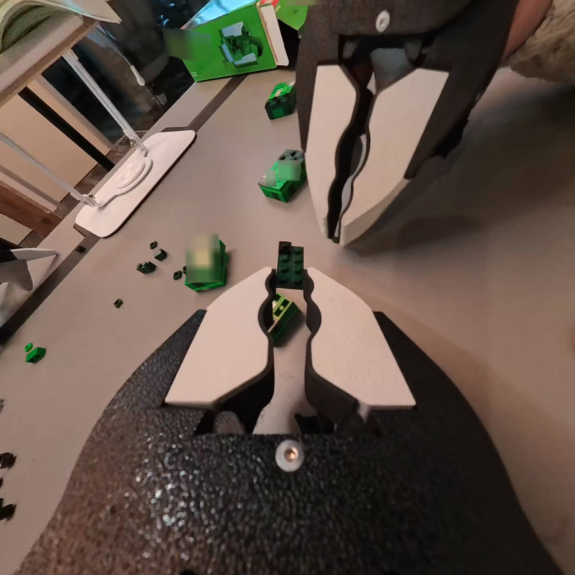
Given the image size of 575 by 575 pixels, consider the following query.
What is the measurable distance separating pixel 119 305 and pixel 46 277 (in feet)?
0.721

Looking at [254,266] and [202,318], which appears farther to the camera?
[254,266]

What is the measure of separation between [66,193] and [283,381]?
13.205ft

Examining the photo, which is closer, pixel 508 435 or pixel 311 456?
pixel 311 456

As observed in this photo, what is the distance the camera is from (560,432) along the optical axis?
99 mm

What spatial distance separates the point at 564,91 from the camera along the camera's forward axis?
17.0 cm

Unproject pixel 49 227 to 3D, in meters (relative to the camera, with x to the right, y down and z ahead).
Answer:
(-1.837, -0.461, 1.862)

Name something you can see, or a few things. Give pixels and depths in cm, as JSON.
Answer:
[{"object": "grey worktop", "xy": [435, 311], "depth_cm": 13.8}, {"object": "dark green studded lego plate", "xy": [291, 269], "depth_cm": 14.3}, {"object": "green cardboard box", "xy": [236, 43], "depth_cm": 39.2}]

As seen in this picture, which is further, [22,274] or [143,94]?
[143,94]

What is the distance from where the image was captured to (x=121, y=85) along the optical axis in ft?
9.508

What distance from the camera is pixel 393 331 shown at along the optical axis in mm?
86

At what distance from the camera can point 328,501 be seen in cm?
4.3

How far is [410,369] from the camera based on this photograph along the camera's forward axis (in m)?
0.072

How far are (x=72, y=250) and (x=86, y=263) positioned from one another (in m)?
0.075

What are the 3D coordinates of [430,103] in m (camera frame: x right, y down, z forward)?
(0.062, -0.080, 0.105)

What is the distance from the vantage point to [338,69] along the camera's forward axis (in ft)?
0.396

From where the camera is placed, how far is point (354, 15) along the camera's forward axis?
0.349ft

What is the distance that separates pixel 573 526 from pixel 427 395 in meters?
0.089
